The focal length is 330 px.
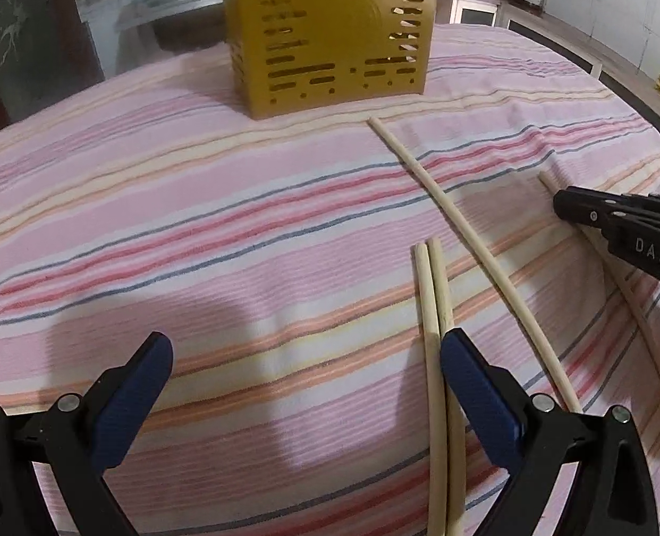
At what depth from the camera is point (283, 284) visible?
13.8 centimetres

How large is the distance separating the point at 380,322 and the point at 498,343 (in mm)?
53

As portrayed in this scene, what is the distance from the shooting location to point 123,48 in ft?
3.081

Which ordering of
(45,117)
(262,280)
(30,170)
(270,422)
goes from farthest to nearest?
(45,117), (30,170), (262,280), (270,422)

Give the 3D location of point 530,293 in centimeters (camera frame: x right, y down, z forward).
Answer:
(9.8, 1.4, 13.8)

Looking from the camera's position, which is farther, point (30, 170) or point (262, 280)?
point (30, 170)

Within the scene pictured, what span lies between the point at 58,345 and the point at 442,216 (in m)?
0.200

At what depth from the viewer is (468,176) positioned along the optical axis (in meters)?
0.181

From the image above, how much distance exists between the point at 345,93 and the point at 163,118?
14.2cm

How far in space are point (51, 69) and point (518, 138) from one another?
1.642 m

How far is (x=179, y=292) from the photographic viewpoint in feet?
0.433

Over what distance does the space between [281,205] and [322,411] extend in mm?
101

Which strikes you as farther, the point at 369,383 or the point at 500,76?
the point at 500,76

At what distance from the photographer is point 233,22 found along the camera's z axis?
16.9 cm

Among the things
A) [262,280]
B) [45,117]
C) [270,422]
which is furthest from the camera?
[45,117]

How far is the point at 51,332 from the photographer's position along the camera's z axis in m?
0.112

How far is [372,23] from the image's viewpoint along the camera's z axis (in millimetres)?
183

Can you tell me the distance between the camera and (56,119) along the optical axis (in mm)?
221

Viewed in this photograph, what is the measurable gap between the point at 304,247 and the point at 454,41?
1.241ft

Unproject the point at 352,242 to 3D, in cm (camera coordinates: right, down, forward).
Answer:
(1.0, -1.2, 15.1)

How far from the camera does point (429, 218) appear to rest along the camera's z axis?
0.527ft

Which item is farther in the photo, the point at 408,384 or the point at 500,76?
the point at 500,76

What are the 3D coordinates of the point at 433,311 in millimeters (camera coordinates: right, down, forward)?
(43, 18, 132)
